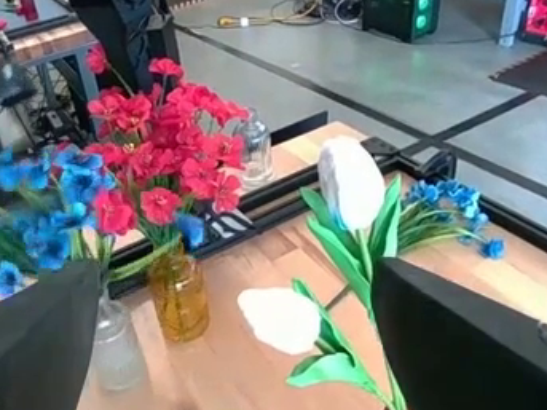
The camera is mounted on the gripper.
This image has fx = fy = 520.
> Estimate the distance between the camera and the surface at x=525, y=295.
Relative to the camera, the surface at x=525, y=295 sits at a depth of 665 mm.
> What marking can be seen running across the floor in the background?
Dark crossing lines
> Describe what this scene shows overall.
Artificial-looking flowers in several colours are arranged on a wooden tabletop, some standing in glass containers and others near the dark gripper fingers. Behind the table is a grey floor with dark lines, along with some cables and equipment.
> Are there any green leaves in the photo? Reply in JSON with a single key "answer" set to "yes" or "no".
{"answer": "yes"}
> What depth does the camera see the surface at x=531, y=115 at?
In this image, the depth of the surface at x=531, y=115 is roughly 2762 mm.
